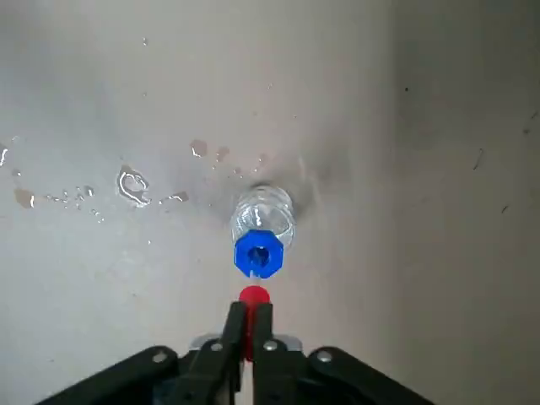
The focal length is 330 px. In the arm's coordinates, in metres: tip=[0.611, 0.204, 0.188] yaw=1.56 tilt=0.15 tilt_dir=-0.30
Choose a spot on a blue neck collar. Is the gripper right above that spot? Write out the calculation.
Blue neck collar: pixel (258, 254)
Spot straight below the gripper: (258, 288)
Offset right in the picture ≈ -0.004 m
Offset up in the picture ≈ -0.004 m
Picture right, in the arm's axes = (cos(yaw), sin(yaw)) = (cos(1.56), sin(1.56)) = (0.011, 1.000)
Picture up, in the arm's axes = (-sin(yaw), cos(yaw)) = (-1.000, 0.011)
Move = offset right × picture right + offset up × picture up = -0.004 × (0.011, 1.000) + (-0.004) × (-1.000, 0.011) = (0.004, -0.004) m
New position = tip + move = (0.611, 0.204) + (0.004, -0.004) = (0.615, 0.200) m
Distance to move = √(0.004² + (-0.004)²) = 0.006 m
Lined up (within 0.02 m)? 0.006 < 0.02, so yes
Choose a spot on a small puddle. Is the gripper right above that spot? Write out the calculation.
Small puddle: pixel (132, 186)
Spot straight below the gripper: (258, 288)
Offset right in the picture ≈ -0.141 m
Offset up in the picture ≈ 0.024 m
Picture right, in the arm's axes = (cos(yaw), sin(yaw)) = (cos(1.56), sin(1.56)) = (0.011, 1.000)
Picture up, in the arm's axes = (-sin(yaw), cos(yaw)) = (-1.000, 0.011)
Move = offset right × picture right + offset up × picture up = -0.141 × (0.011, 1.000) + 0.024 × (-1.000, 0.011) = (-0.026, -0.141) m
New position = tip + move = (0.611, 0.204) + (-0.026, -0.141) = (0.585, 0.063) m
Distance to move = √((-0.026)² + (-0.141)²) = 0.143 m
Lined up (within 0.02 m)? 0.143 ≥ 0.02, so no
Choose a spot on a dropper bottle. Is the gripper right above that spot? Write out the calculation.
Dropper bottle: pixel (265, 210)
Spot straight below the gripper: (258, 288)
Offset right in the picture ≈ -0.001 m
Offset up in the picture ≈ 0.018 m
Picture right, in the arm's axes = (cos(yaw), sin(yaw)) = (cos(1.56), sin(1.56)) = (0.011, 1.000)
Picture up, in the arm's axes = (-sin(yaw), cos(yaw)) = (-1.000, 0.011)
Move = offset right × picture right + offset up × picture up = -0.001 × (0.011, 1.000) + 0.018 × (-1.000, 0.011) = (-0.018, -0.001) m
New position = tip + move = (0.611, 0.204) + (-0.018, -0.001) = (0.593, 0.203) m
Distance to move = √((-0.018)² + (-0.001)²) = 0.018 m
Lined up (within 0.02 m)? 0.018 < 0.02, so yes
